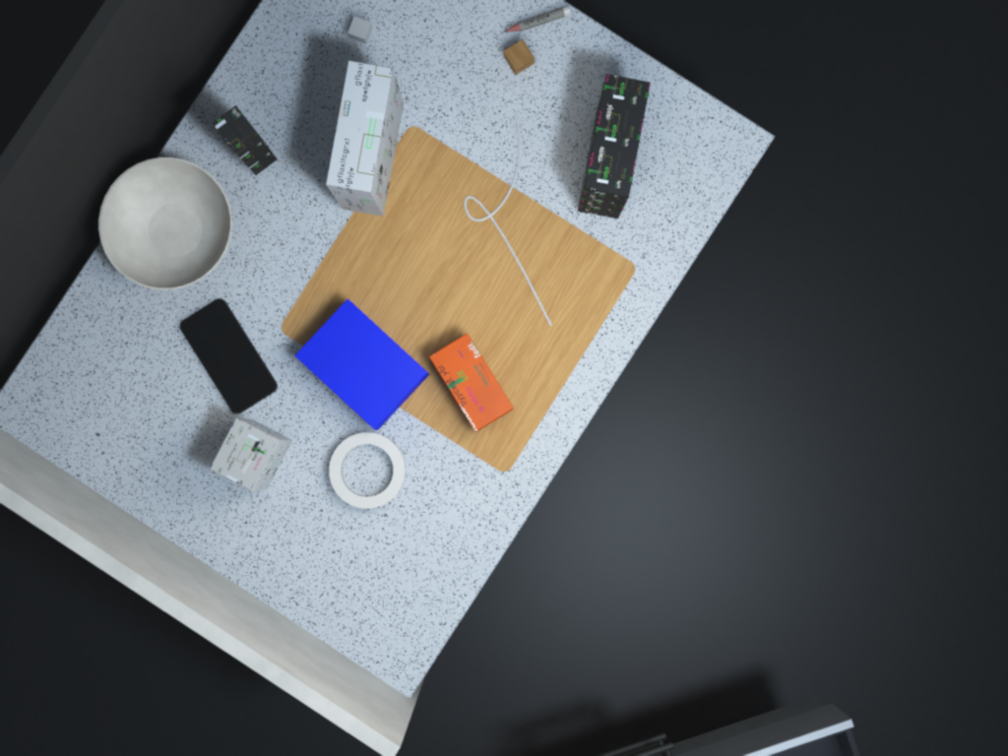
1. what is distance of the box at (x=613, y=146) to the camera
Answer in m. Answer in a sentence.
Measured from the camera, the box at (x=613, y=146) is 1.94 metres away.
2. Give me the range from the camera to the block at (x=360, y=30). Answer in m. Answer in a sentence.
From the lens, the block at (x=360, y=30) is about 2.11 metres away.
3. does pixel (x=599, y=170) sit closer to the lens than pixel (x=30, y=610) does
Yes
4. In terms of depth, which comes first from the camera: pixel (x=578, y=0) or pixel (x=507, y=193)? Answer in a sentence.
When pixel (x=578, y=0) and pixel (x=507, y=193) are compared by distance to the camera, the closer is pixel (x=507, y=193).
